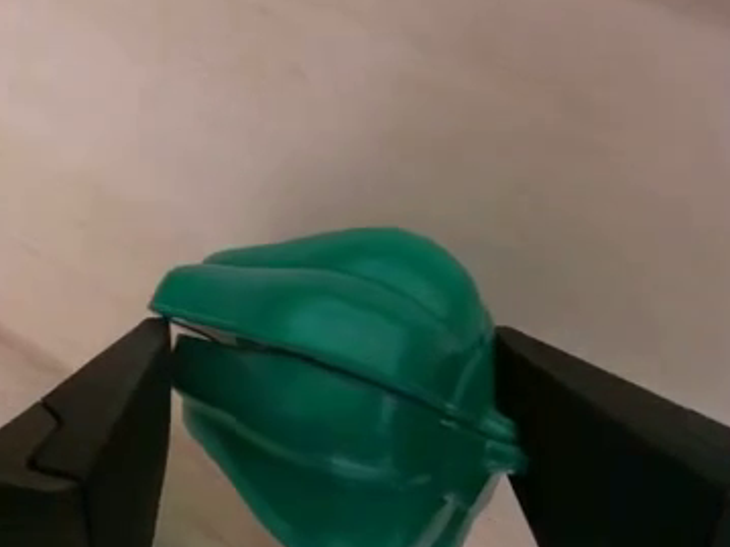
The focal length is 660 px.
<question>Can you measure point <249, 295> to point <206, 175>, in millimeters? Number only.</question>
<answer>42</answer>
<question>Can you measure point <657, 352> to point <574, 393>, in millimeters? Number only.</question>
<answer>35</answer>
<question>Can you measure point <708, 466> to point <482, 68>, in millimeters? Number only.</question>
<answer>66</answer>
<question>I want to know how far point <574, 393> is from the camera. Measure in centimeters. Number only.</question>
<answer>8.8</answer>
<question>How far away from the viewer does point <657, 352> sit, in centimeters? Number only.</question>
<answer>11.6</answer>
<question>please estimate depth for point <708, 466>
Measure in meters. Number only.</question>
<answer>0.070</answer>
